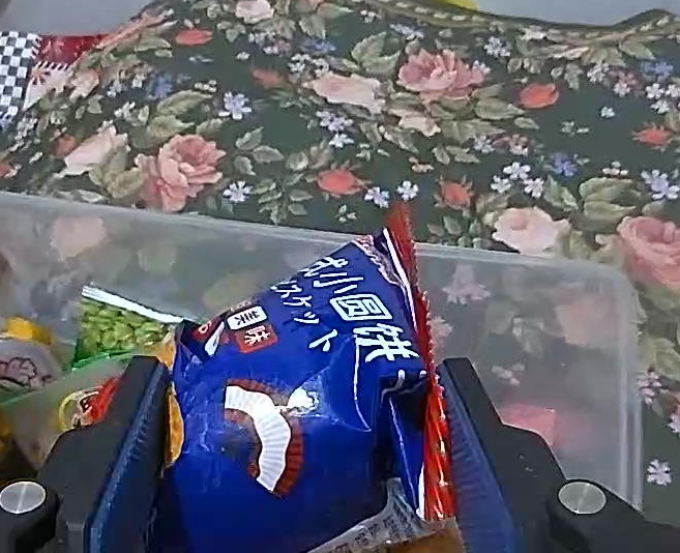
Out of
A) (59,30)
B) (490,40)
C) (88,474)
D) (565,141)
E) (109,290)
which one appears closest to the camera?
(88,474)

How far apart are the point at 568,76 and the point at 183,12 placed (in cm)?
31.1

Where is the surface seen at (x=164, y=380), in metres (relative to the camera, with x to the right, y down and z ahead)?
(-0.031, 0.019, 0.111)

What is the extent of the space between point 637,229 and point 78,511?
31.4 cm

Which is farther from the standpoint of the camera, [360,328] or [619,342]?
[619,342]

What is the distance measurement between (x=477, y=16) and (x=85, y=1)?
1241mm

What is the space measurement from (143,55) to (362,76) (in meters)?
0.164

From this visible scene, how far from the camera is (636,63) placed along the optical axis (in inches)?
16.62

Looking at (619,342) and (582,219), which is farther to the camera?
(582,219)

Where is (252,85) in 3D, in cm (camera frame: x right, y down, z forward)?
(-5.7, -12.4, 40.3)

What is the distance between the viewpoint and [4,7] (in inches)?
56.80

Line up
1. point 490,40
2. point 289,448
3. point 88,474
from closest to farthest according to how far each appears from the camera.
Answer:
point 88,474 < point 289,448 < point 490,40

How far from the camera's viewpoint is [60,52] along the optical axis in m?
0.798

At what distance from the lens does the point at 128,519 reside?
82 mm

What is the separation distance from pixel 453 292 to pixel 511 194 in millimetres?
174

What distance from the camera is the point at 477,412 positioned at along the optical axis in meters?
0.101

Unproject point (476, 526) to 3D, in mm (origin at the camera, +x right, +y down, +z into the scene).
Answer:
(20, 37, 88)

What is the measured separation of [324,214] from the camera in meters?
0.325

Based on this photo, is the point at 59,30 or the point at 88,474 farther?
the point at 59,30

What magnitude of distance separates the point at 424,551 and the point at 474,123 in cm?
31.5

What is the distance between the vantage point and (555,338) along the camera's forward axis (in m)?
0.193

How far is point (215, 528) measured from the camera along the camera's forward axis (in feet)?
0.345

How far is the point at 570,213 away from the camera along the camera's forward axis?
33.6 cm
